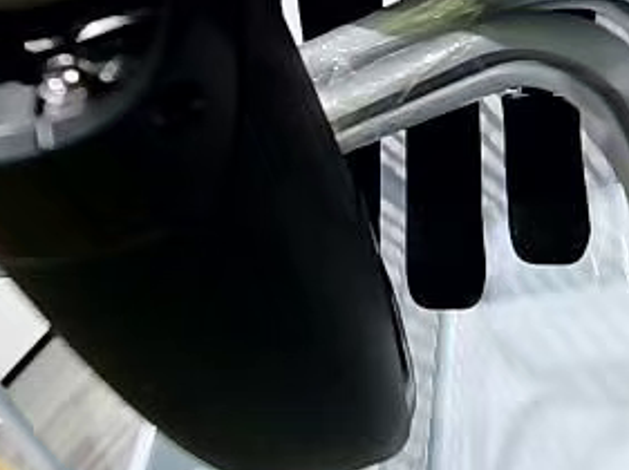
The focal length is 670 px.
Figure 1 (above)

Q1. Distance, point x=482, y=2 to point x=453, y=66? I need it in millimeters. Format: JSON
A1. {"estimate_mm": 7}

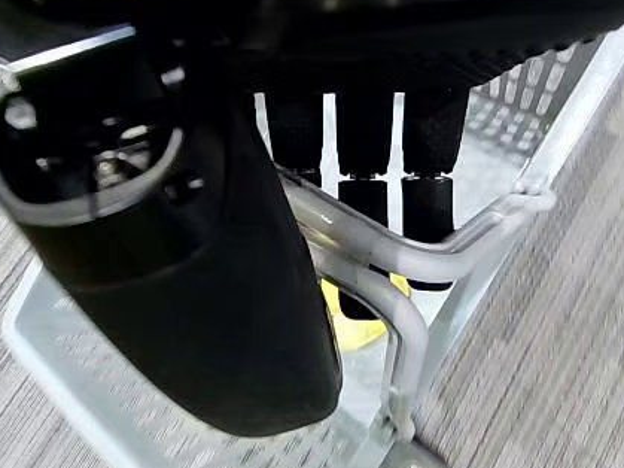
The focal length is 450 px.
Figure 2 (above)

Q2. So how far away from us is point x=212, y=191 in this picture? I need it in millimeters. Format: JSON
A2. {"estimate_mm": 61}

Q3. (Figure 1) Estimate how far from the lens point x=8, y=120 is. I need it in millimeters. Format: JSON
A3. {"estimate_mm": 59}

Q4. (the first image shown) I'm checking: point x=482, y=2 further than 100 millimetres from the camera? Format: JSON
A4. {"estimate": false}

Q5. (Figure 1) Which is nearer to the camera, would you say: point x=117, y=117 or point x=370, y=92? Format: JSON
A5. {"estimate": "point x=117, y=117"}

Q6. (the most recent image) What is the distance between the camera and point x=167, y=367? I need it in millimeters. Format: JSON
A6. {"estimate_mm": 77}

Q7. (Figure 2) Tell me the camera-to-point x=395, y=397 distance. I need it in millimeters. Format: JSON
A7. {"estimate_mm": 158}

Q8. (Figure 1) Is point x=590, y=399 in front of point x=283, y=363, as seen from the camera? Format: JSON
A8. {"estimate": false}

